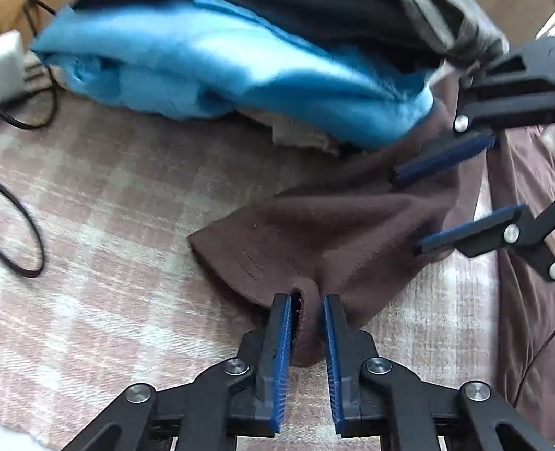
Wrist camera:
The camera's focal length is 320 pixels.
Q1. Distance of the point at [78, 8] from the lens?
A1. 11.8 cm

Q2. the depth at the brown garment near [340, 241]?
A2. 15.8 cm

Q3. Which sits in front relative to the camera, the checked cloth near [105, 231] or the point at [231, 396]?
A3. the point at [231, 396]

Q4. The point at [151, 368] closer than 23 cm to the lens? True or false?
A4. true

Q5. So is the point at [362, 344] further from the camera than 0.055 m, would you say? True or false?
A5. true

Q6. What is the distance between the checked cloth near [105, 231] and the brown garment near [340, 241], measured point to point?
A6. 12.2 cm

